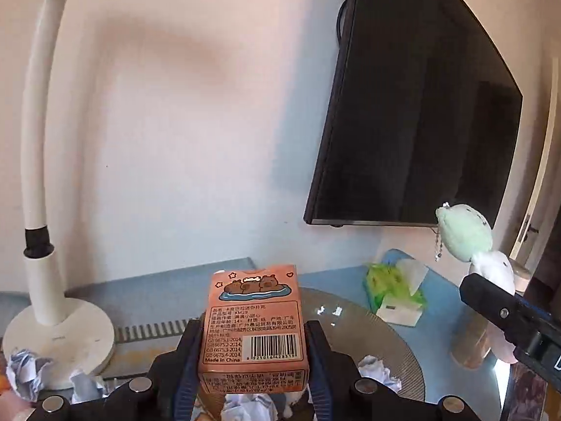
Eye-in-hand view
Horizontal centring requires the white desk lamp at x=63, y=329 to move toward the right.
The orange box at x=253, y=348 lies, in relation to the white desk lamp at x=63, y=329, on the right side of it in the image.
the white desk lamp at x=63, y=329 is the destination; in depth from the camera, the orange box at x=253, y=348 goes farther
